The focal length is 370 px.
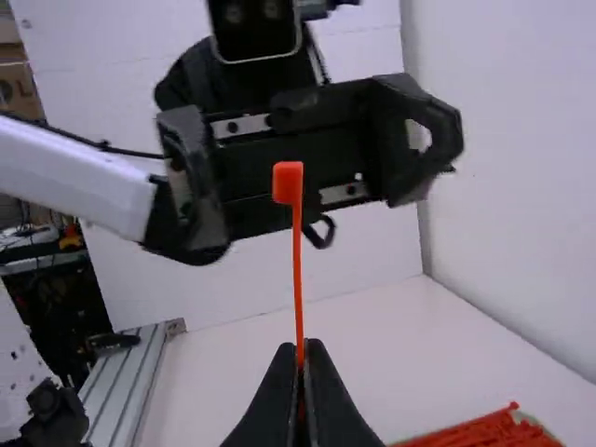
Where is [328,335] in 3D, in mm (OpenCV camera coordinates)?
(59, 221, 748)

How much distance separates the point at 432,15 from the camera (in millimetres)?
756

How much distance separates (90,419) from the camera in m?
0.567

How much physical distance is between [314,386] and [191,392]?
2.165 feet

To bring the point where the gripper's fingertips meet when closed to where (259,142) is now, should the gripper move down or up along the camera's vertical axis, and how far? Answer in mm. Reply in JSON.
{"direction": "up", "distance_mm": 78}

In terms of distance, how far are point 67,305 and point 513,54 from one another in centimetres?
185.6

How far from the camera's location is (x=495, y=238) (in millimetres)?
695

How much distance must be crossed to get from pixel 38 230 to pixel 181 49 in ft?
4.614

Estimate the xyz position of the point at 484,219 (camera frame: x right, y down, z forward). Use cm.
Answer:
(36.7, -1.7, 71.8)

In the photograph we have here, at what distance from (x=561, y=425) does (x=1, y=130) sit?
667mm

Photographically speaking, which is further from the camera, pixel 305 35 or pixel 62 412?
pixel 62 412

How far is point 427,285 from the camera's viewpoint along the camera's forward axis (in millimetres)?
897

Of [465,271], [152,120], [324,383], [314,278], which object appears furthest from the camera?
[314,278]

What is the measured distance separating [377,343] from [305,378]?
670 millimetres

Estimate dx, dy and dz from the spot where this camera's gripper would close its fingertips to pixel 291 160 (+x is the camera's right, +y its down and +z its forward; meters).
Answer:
(-0.005, -0.070, 0.096)

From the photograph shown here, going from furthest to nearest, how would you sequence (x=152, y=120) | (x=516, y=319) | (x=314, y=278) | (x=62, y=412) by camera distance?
(x=314, y=278) → (x=152, y=120) → (x=516, y=319) → (x=62, y=412)

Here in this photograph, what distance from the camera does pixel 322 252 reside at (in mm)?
889

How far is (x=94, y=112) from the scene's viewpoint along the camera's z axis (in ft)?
2.390

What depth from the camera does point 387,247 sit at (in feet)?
3.029

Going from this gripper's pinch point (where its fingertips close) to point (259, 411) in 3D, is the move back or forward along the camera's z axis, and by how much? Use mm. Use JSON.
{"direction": "back", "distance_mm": 34}

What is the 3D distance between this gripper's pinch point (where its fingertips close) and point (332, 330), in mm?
701

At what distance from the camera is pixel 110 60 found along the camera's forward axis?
0.714 metres

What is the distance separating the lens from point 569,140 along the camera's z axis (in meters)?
0.511

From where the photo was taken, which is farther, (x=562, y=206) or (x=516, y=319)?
(x=516, y=319)

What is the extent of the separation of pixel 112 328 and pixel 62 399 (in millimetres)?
506

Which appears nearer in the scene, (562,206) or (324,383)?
(324,383)

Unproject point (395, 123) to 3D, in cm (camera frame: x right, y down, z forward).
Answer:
(4.5, -4.9, 17.0)
